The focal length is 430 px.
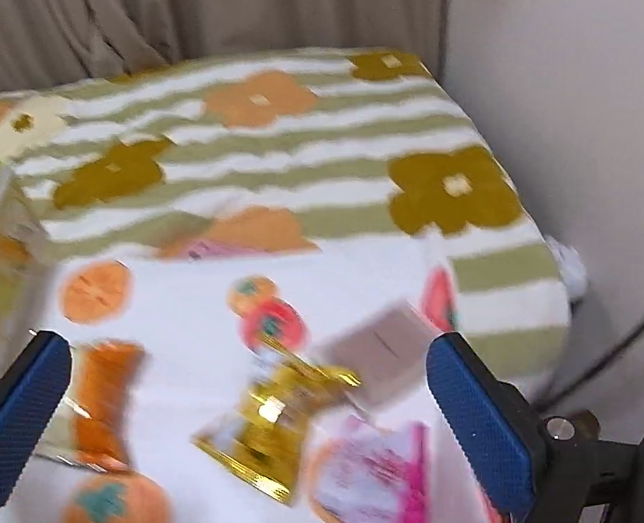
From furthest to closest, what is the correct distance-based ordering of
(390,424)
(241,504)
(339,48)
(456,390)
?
(339,48), (390,424), (241,504), (456,390)

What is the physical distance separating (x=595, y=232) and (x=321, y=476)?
745mm

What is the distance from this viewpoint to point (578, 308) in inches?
31.59

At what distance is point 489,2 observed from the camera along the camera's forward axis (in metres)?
0.93

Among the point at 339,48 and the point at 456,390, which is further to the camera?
the point at 339,48

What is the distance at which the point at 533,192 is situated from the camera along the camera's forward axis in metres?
0.95

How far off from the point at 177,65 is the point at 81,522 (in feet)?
3.99

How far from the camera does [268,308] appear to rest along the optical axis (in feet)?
1.29

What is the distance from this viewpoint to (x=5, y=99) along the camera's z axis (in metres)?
1.08

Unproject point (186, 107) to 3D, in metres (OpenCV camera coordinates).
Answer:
(-0.336, -0.387, 0.978)

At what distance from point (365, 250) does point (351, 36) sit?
116.1cm

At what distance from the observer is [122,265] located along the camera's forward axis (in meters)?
0.42

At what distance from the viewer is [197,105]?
0.99 meters

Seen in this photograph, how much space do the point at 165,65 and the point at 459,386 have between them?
54.70 inches

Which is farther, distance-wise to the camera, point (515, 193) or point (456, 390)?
point (515, 193)

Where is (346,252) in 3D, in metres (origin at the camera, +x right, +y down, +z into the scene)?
(0.026, -0.009, 0.439)

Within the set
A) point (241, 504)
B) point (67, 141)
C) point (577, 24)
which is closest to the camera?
point (241, 504)

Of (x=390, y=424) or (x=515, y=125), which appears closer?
(x=390, y=424)

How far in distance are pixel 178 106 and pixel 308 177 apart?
44.8 centimetres

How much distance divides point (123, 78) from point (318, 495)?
49.30 inches

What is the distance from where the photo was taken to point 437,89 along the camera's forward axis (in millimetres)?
1019

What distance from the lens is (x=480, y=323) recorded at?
59.4 centimetres

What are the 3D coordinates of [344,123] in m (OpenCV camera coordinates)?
(0.056, -0.310, 0.925)
